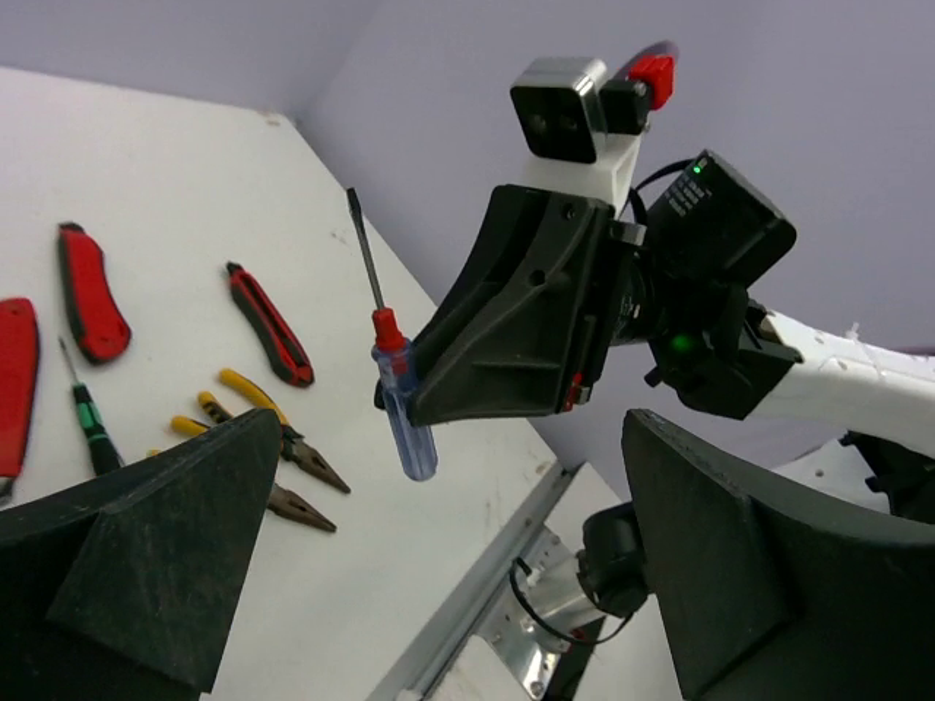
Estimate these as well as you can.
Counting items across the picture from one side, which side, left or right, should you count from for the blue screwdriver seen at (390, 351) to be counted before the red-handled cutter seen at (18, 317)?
right
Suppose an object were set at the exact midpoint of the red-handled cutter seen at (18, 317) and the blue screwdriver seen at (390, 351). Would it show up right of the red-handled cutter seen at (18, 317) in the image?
yes
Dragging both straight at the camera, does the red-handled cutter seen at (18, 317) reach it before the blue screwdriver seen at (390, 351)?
no
